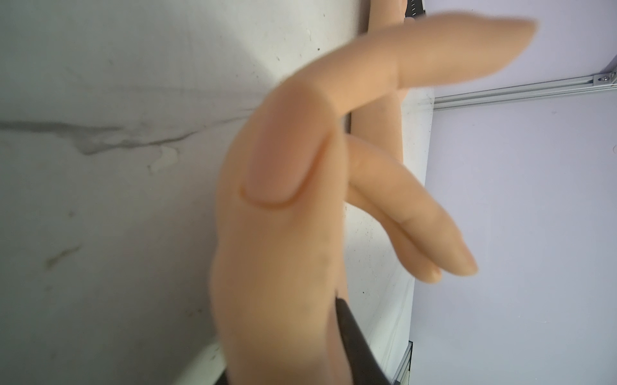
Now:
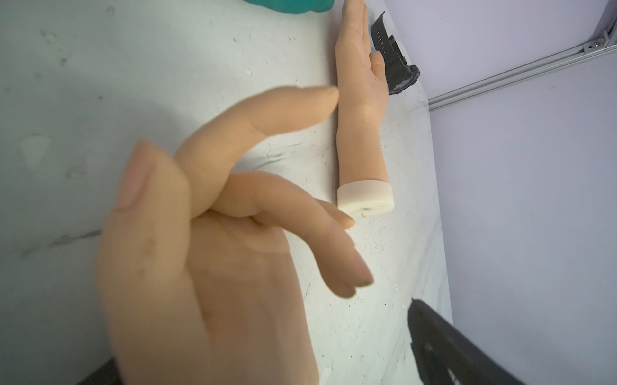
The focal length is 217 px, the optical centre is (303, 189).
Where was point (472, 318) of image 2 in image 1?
[428, 313]
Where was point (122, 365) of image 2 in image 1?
on the gripper
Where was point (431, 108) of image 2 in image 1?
[436, 107]
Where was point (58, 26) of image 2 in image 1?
out of view
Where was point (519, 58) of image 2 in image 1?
[531, 75]
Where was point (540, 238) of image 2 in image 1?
[506, 253]
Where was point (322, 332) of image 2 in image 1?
hidden
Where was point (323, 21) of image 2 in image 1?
out of view
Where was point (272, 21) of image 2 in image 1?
out of view
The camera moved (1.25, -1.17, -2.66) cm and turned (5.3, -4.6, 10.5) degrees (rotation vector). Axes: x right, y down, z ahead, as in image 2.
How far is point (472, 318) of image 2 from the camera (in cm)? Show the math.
In image 1: (428, 313)
Lens distortion: small, but non-square pixels can throw off triangulation
Estimated depth ≈ 61.3 cm
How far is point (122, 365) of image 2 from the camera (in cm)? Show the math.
In image 1: it moves with the camera, so can't triangulate
Estimated depth ≈ 5.3 cm
